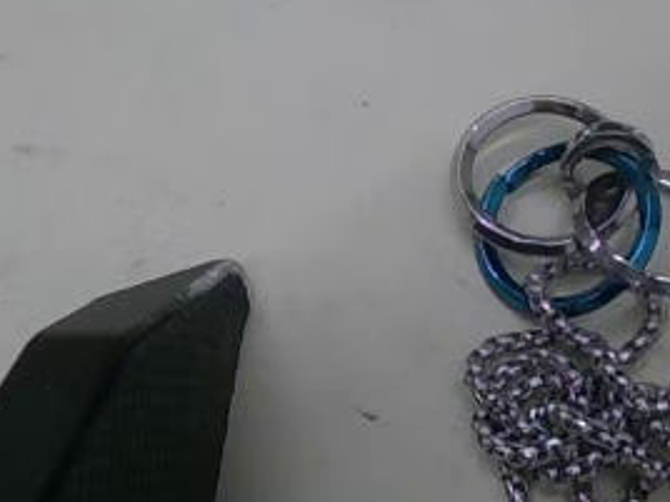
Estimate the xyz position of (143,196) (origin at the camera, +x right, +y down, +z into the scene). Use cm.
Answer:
(-2.0, -0.6, 11.1)

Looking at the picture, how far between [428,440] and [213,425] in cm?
2.0

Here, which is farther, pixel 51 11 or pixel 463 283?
pixel 51 11

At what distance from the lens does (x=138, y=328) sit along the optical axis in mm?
80

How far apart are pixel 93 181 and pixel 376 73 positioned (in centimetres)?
3.4

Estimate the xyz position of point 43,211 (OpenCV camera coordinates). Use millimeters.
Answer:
(-31, -4, 111)

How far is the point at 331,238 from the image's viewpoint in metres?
0.105

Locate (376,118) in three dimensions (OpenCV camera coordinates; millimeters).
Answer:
(5, -15, 113)

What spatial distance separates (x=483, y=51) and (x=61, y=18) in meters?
0.052

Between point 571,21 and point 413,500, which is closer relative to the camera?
point 413,500

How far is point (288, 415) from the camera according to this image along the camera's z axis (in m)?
0.096

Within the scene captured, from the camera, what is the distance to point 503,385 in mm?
94

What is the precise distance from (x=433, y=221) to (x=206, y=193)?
25mm

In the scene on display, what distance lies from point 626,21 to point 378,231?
0.042 metres

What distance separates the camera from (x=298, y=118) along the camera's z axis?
0.114 meters

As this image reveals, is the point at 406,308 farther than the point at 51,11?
No

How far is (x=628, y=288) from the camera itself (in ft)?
0.315

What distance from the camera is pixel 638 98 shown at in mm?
110

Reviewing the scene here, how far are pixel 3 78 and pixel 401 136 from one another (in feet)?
0.155

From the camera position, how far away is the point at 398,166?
10.9 centimetres

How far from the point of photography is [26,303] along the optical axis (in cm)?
10.6
